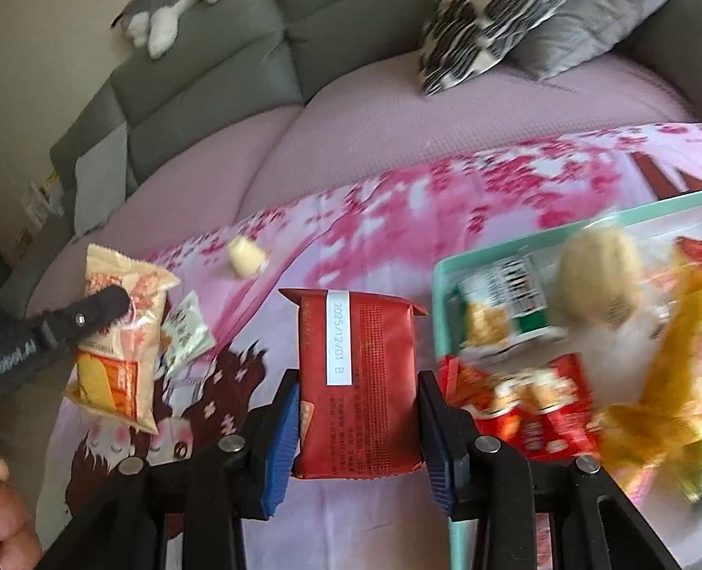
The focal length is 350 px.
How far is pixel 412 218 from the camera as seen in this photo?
0.999 feet

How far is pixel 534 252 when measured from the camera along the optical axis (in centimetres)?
20.3

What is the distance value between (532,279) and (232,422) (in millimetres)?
242

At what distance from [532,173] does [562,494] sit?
287 mm

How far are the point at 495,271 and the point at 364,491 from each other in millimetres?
156

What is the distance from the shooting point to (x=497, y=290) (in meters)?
0.19

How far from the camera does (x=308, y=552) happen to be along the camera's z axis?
163mm

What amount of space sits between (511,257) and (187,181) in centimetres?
78.6

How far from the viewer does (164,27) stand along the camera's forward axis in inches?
30.16

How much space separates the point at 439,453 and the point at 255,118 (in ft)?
3.21

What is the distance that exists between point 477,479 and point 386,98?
0.55 metres

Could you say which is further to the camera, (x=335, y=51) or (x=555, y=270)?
(x=335, y=51)

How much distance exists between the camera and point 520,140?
0.32m

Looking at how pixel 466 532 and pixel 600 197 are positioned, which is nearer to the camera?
pixel 466 532

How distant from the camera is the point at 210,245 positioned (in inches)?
17.71

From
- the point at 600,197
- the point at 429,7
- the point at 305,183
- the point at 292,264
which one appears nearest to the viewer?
the point at 600,197

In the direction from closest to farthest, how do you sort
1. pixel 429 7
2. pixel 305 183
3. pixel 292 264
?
pixel 292 264 < pixel 305 183 < pixel 429 7

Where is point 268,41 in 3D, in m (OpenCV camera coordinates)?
(-0.246, -0.718, 0.811)

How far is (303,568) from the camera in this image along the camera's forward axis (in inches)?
6.15

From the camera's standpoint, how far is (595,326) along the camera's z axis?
16.8cm

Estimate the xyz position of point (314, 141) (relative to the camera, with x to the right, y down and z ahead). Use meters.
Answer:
(-0.058, -0.228, 0.514)

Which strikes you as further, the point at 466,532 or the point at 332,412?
the point at 466,532

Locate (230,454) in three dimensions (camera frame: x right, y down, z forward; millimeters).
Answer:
(-29, 41, 73)
